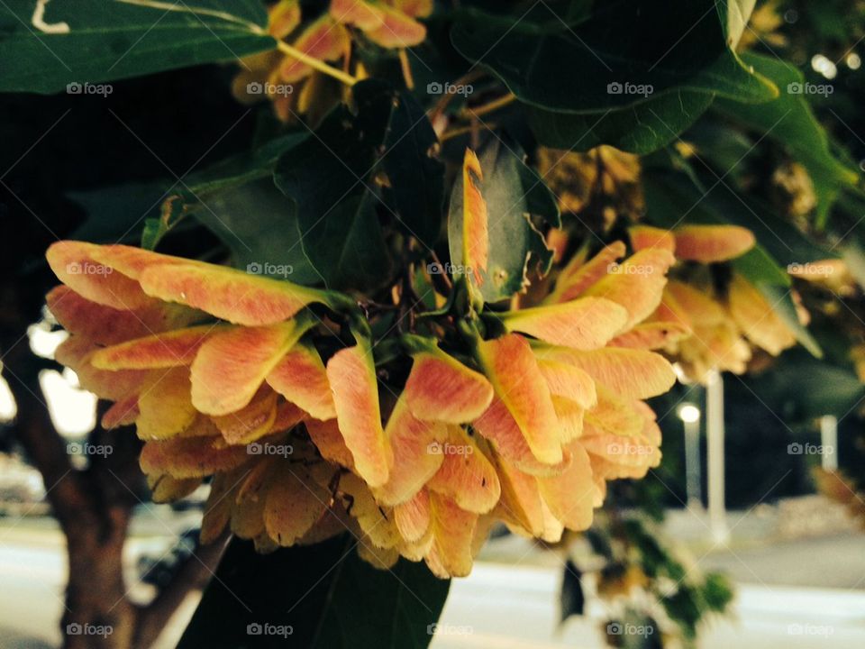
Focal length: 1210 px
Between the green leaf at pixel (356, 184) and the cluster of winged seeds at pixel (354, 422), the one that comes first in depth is the cluster of winged seeds.
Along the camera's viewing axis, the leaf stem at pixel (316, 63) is 29.6 centimetres out.
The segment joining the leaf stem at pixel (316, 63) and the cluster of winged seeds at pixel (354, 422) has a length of 11.1 centimetres.
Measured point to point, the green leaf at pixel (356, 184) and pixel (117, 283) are 5.9 centimetres apart.
